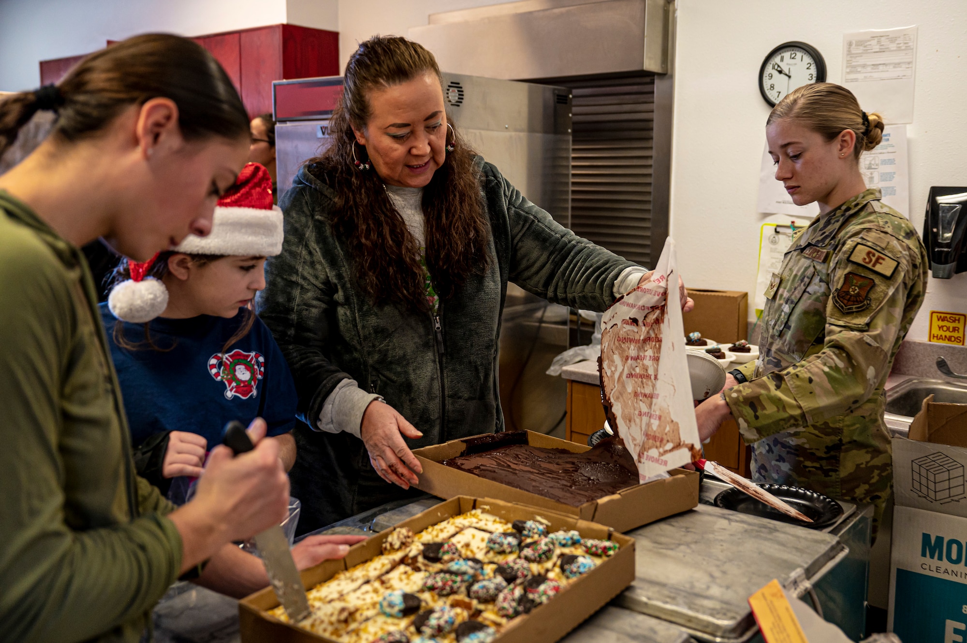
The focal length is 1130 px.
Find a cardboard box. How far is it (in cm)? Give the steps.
Pixel: (594, 512)
Edge pixels: (422, 467), (695, 504)
Size in the image = sqrt((695 - 422)^2 + (504 - 467)^2) = 275 px
Actual size ≈ 49.0 cm
Depth = focal length * actual size / size in the image = 1130 * 49.0 / 275 = 201.3 cm
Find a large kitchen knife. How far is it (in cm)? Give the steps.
Pixel: (273, 544)
Edge pixels: (229, 422), (299, 621)
Size in the image = sqrt((299 - 229)^2 + (621 - 422)^2) = 211 px
Actual size ≈ 29.5 cm
Depth = focal length * actual size / size in the image = 1130 * 29.5 / 211 = 158.0 cm
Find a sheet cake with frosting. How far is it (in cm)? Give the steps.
Pixel: (451, 581)
Edge pixels: (274, 616), (614, 544)
Size in the image = sqrt((614 - 274)^2 + (616 - 544)^2) = 348 px
Actual size ≈ 51.4 cm
Depth = focal length * actual size / size in the image = 1130 * 51.4 / 348 = 166.9 cm
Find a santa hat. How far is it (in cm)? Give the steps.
Pixel: (225, 236)
Edge pixels: (115, 314), (270, 198)
Size in the image = sqrt((270 - 115)^2 + (314 - 198)^2) = 194 px
Actual size ≈ 33.0 cm
Depth = focal length * actual size / size in the image = 1130 * 33.0 / 194 = 192.2 cm
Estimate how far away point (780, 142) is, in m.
2.531
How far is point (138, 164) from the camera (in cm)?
134.4
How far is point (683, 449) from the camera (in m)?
1.870
